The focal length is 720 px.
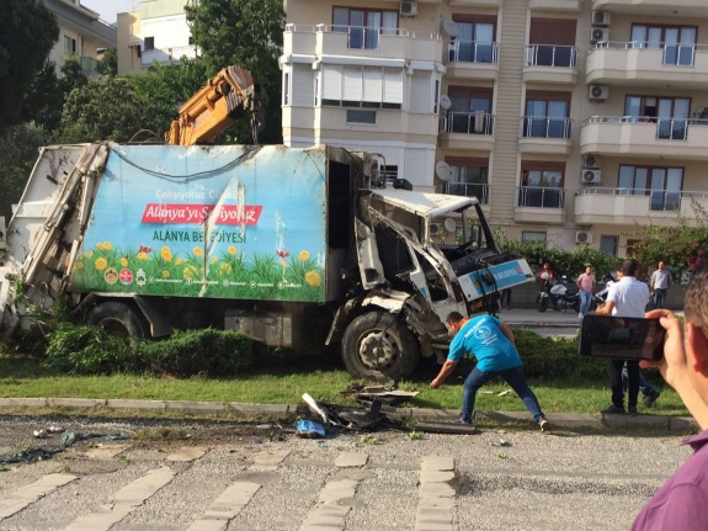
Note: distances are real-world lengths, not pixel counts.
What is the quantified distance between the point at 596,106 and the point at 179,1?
3374 cm

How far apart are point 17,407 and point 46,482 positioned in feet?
10.0

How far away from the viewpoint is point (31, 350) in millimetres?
11240

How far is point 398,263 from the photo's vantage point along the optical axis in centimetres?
1051

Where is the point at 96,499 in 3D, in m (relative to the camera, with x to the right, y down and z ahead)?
(-2.03, 1.84, 5.60)

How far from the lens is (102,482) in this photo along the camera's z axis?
6067 millimetres

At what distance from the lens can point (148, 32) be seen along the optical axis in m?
53.4

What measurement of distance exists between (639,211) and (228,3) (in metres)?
20.5

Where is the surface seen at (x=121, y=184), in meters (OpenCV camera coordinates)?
(-3.47, -1.21, 10.61)

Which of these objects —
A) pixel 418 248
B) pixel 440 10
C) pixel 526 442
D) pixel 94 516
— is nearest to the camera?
pixel 94 516

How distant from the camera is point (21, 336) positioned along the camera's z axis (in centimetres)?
1116

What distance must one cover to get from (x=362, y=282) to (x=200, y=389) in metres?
2.69

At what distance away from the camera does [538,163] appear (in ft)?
101

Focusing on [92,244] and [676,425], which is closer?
[676,425]

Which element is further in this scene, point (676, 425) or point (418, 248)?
point (418, 248)

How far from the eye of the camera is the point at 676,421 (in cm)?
838

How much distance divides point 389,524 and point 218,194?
620 centimetres

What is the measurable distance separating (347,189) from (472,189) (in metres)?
20.6

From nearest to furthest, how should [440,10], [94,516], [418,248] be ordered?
[94,516], [418,248], [440,10]

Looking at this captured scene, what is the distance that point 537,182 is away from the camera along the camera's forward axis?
30854 mm

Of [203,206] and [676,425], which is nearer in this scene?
[676,425]

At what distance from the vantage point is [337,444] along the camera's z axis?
296 inches

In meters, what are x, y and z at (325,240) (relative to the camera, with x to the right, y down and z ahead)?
(-0.40, -0.34, 10.02)
